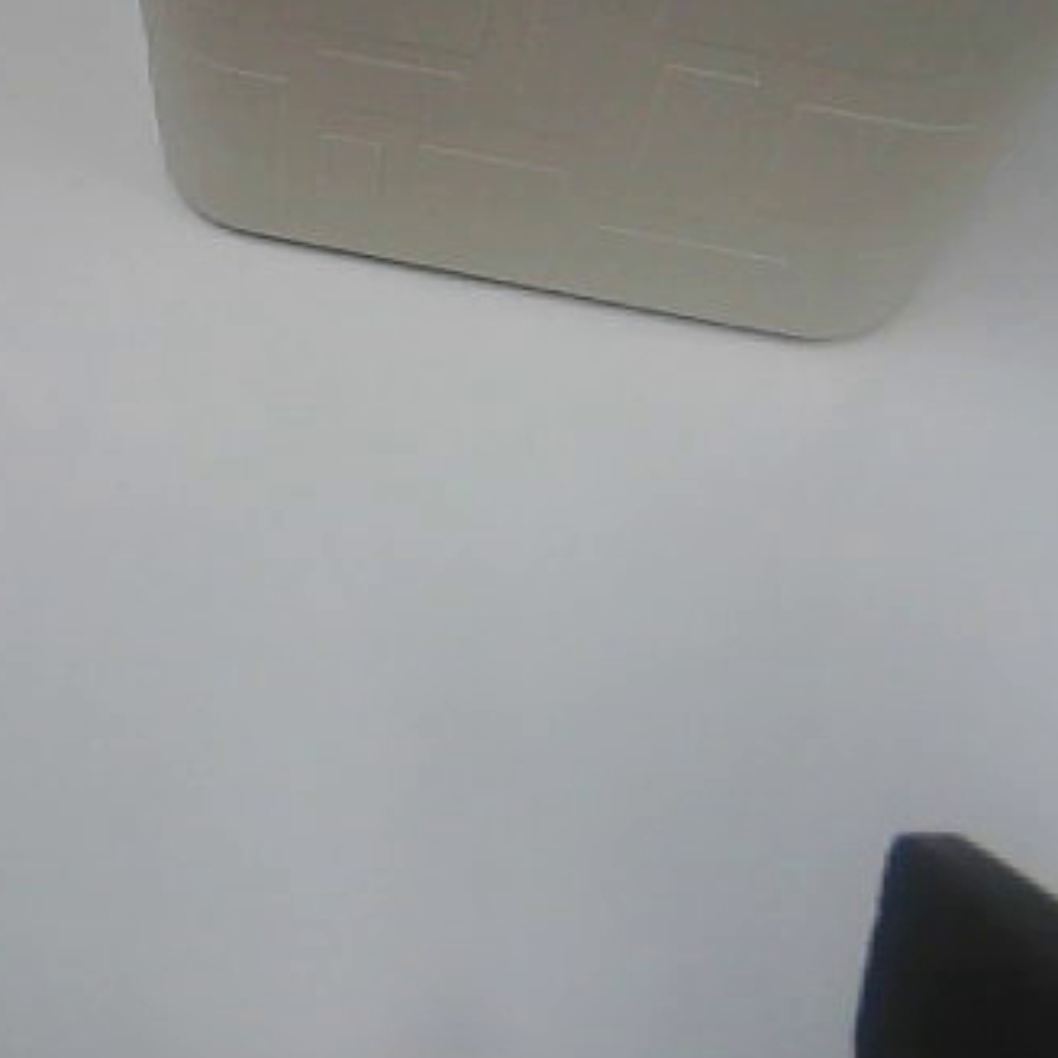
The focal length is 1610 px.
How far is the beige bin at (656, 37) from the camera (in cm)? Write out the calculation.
Actual size ≈ 18.0 cm
Edges: (149, 75), (1046, 75)
Size in the image = 1046 - 149 = 897 px
Depth = focal length * actual size / size in the image = 1610 * 18.0 / 897 = 32.3 cm
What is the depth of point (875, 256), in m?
0.353
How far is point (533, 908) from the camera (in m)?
0.298
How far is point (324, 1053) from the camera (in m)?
0.280
